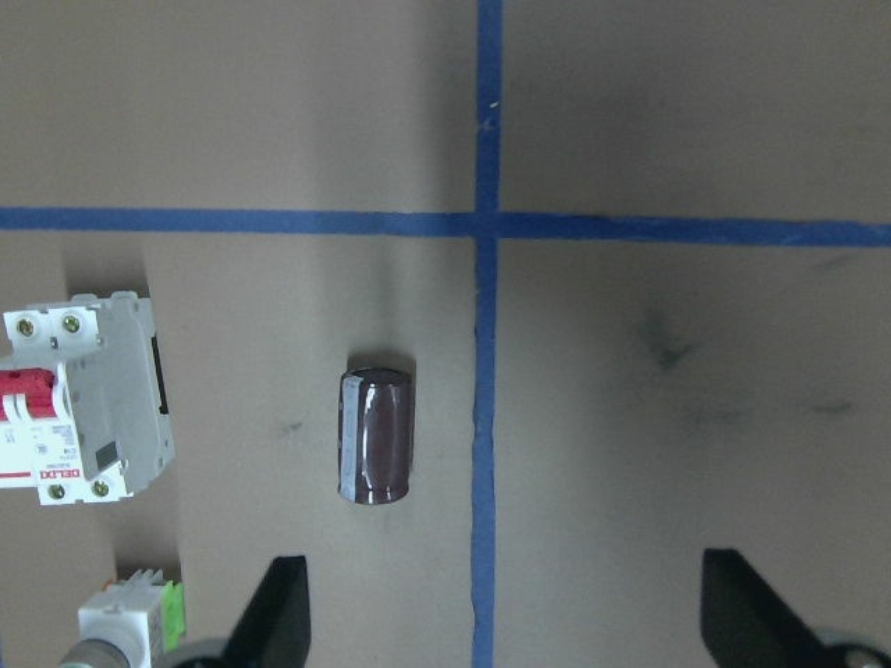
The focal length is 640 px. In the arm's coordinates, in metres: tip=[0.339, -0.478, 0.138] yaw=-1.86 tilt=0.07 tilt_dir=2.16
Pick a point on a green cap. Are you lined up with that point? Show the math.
Green cap: at (132, 614)
Where the gripper would land: (490, 420)
Error right in the image ≈ -0.151 m
Error up in the image ≈ -0.074 m
Image right, in the arm's axes = (cos(yaw), sin(yaw)) = (cos(-1.86), sin(-1.86)) = (-0.285, -0.958)
Image up, in the arm's axes = (-sin(yaw), cos(yaw)) = (0.958, -0.285)
Move = error right × image right + error up × image up = -0.151 × (-0.285, -0.958) + (-0.074) × (0.958, -0.285) = (-0.028, 0.166) m
Target = tip + move = (0.339, -0.478) + (-0.028, 0.166) = (0.311, -0.312) m
Distance to move = √((-0.028)² + 0.166²) = 0.168 m
Lined up (within 0.02 m)? 0.168 ≥ 0.02, so no
